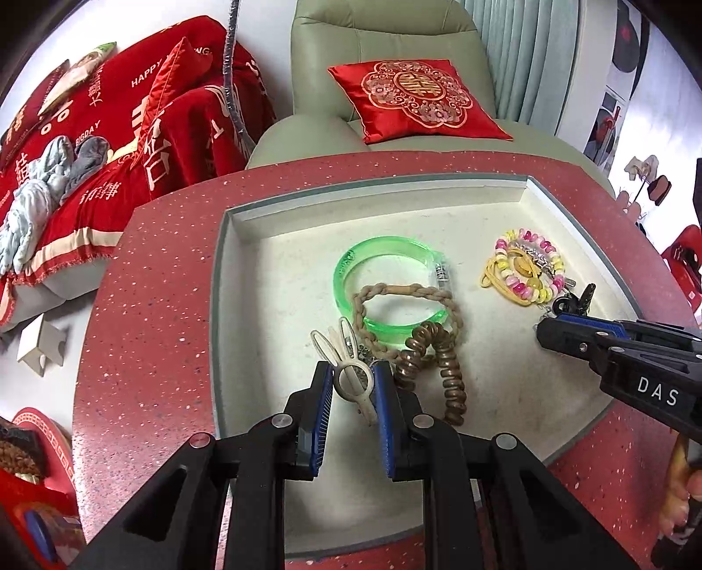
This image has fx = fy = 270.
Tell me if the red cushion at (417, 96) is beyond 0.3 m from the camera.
yes

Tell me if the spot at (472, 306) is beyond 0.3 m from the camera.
no

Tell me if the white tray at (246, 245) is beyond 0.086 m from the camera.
yes

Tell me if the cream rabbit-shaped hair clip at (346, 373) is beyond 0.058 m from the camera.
yes

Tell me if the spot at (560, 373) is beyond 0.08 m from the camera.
yes

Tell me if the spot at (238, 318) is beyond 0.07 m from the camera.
yes

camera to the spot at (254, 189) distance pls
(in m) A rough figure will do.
approximately 0.26 m

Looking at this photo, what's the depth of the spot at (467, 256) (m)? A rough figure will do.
approximately 0.19 m

